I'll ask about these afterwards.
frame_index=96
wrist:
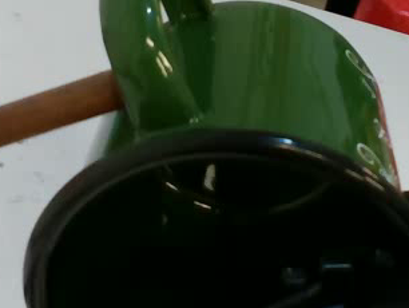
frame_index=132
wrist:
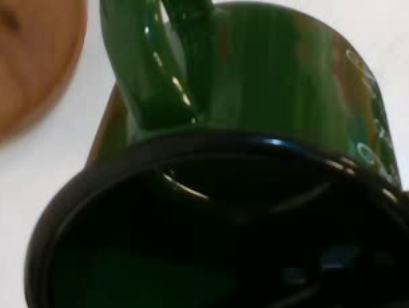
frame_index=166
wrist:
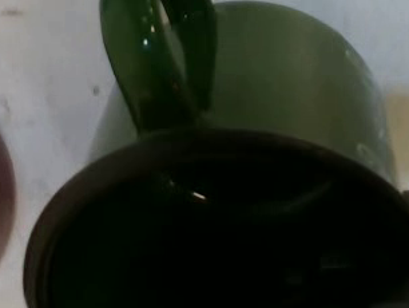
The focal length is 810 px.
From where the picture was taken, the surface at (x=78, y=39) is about 259 mm away.
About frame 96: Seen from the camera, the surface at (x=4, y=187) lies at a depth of 554 mm.
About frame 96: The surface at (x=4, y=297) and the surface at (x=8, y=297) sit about 2 mm from each other.
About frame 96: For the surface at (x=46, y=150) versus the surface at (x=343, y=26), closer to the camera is the surface at (x=46, y=150).
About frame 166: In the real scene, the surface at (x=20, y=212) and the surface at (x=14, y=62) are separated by 49 mm, point to point.
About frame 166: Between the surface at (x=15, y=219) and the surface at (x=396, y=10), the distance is 140 mm.
